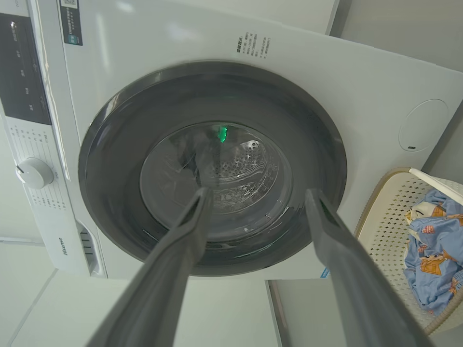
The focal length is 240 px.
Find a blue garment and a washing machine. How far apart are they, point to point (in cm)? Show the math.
Blue garment: at (442, 256), depth: about 39.9 cm
Washing machine: at (168, 98), depth: about 32.5 cm
Offset across the image: about 51.0 cm
Depth offset = 39.9 - 32.5 = 7.4 cm
Distance = sqrt(offset across the image^2 + depth offset^2) = sqrt(51.0^2 + 7.4^2) = 51.5 cm
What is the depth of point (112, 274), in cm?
53.2
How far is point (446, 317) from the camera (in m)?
0.314
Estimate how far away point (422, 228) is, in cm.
40.1
